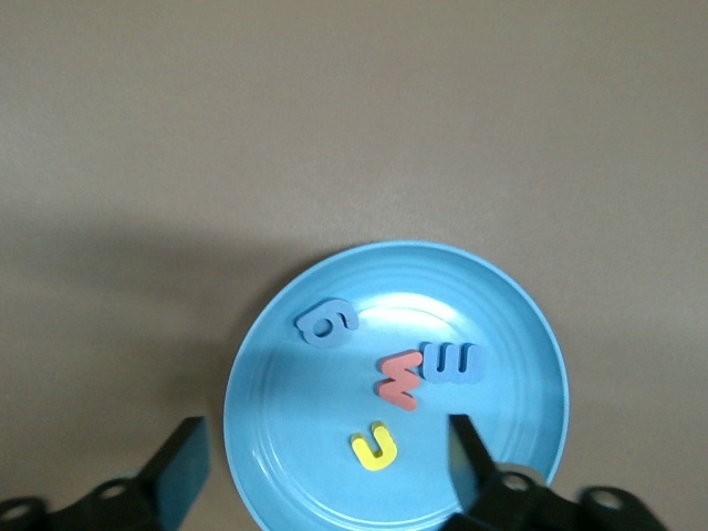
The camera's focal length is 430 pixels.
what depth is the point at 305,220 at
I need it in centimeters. The z-distance from the camera to the point at 305,220 is 25.4 cm.
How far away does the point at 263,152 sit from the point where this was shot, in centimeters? Seen from the camera, the point at 263,152 lies at a depth of 24.9 cm.
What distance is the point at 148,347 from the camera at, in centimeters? The point at 148,347 is at a depth of 24.5 cm.
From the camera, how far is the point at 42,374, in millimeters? The z-distance from the camera to the point at 42,374 is 238 mm.
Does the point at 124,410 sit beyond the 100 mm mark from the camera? yes
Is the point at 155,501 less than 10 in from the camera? yes
